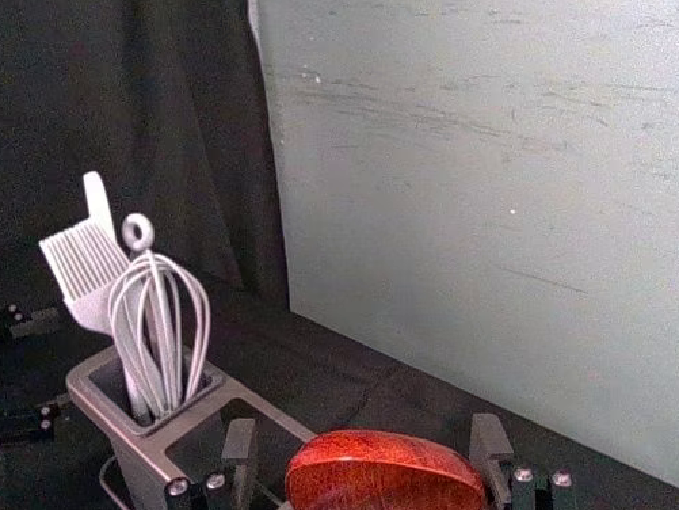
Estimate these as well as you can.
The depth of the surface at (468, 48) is 64.7 cm.
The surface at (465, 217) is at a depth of 75.8 cm.
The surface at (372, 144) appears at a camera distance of 79.6 cm.
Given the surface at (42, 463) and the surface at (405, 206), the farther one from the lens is the surface at (405, 206).
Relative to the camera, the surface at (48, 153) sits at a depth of 73.9 cm.
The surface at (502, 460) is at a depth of 14.1 cm.
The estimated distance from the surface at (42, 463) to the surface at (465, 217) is 57.7 cm.
